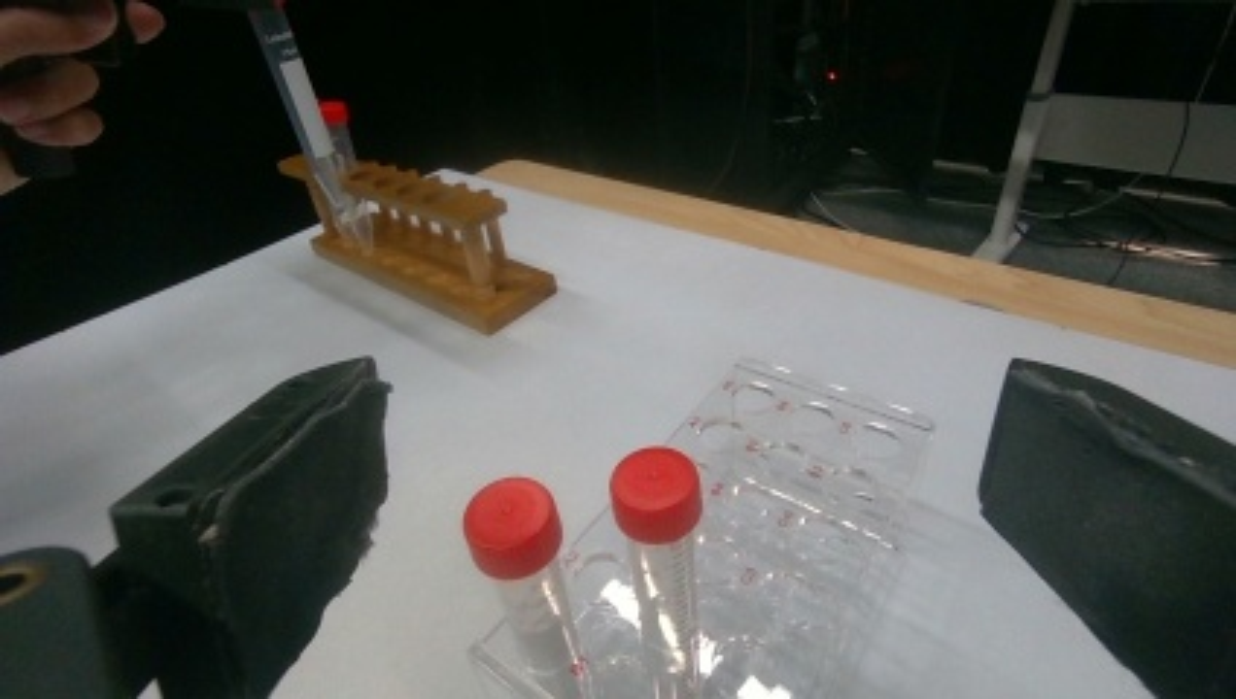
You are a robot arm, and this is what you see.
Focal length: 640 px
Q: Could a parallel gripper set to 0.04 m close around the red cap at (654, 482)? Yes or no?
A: yes
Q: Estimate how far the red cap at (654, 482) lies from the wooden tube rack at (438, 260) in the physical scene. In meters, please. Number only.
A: 0.393
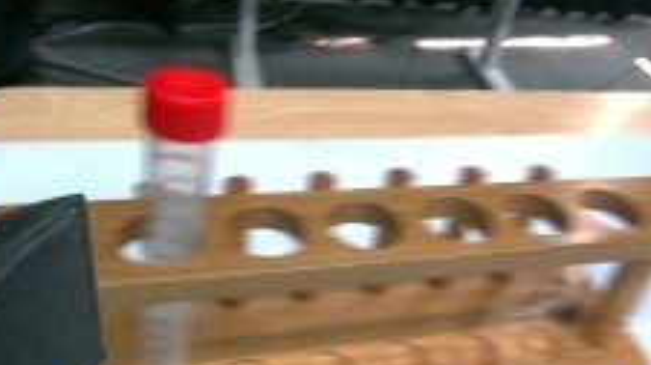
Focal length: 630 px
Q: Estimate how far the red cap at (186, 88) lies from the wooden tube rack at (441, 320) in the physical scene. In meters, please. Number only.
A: 0.157
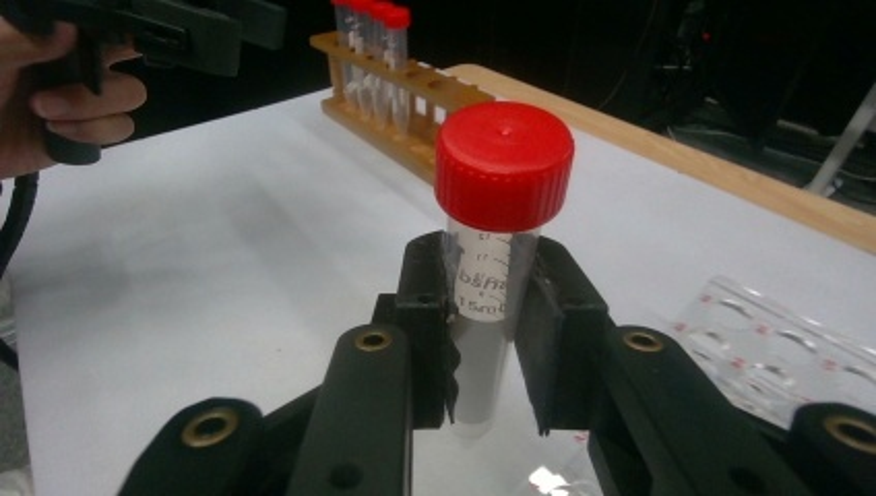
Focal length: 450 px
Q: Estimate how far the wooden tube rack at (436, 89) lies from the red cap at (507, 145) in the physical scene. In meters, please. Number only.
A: 0.333
